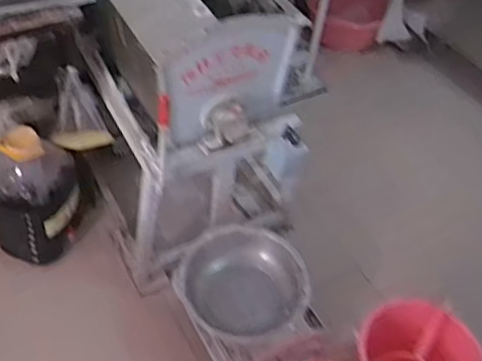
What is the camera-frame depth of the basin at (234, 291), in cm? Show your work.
Edges: (173, 285), (311, 285)
True span across the line of sight: about 39.2 cm
Span in pixels = 311 - 173 = 138 px
Focal length: about 570 px
Distance from the camera = focal length * true span / span in pixels = 570 * 39.2 / 138 = 161.9 cm
